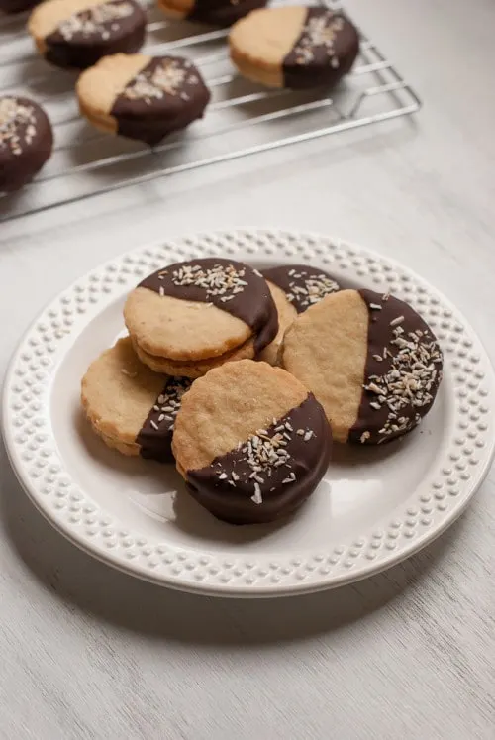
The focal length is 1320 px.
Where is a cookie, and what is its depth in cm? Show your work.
Location: (251, 443)
Edges: (230, 364), (271, 520)
Size in the image = sqrt((271 - 230)^2 + (520 - 364)^2) = 161 px
Real size: about 6.1 cm
Distance = focal length * real size / size in the image = 1320 * 6.1 / 161 = 50.0 cm
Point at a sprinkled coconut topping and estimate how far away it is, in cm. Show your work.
Location: (405, 378)
Edges: (383, 440), (419, 329)
Size in the image = sqrt((419 - 383)^2 + (440 - 329)^2) = 117 px
Real size: about 4.7 cm
Distance = focal length * real size / size in the image = 1320 * 4.7 / 117 = 53.0 cm
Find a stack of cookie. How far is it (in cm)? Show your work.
Location: (248, 397)
Edges: (82, 394), (442, 362)
Size in the image = sqrt((442 - 82)^2 + (394 - 362)^2) = 361 px
Real size: about 14.4 cm
Distance = focal length * real size / size in the image = 1320 * 14.4 / 361 = 52.7 cm
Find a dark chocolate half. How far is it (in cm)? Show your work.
Location: (396, 371)
Edges: (388, 441), (402, 302)
Size in the image = sqrt((402 - 388)^2 + (441 - 302)^2) = 140 px
Real size: about 5.6 cm
Distance = focal length * real size / size in the image = 1320 * 5.6 / 140 = 52.8 cm
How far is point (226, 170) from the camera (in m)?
0.682
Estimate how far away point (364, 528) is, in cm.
50.4
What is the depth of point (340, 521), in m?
0.514
